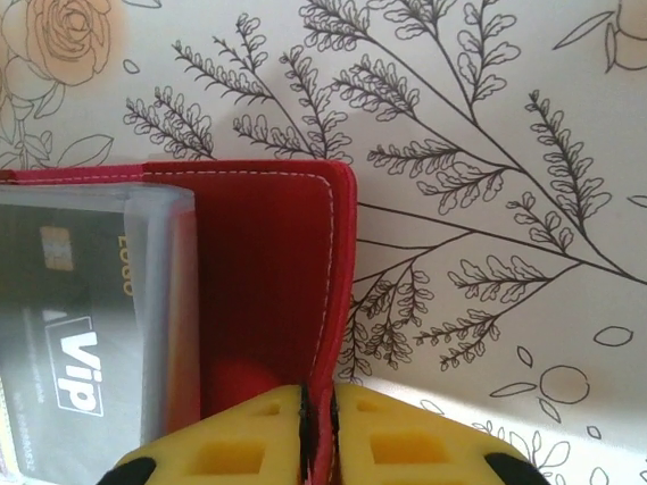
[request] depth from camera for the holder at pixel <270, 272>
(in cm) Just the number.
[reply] 10.2
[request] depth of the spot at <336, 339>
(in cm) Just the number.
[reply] 9.7
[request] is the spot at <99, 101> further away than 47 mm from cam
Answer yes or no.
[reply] Yes
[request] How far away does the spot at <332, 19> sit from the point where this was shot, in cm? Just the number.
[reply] 8.7
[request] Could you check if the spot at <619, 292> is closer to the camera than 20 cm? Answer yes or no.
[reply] Yes
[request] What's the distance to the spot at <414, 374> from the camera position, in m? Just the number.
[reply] 0.101
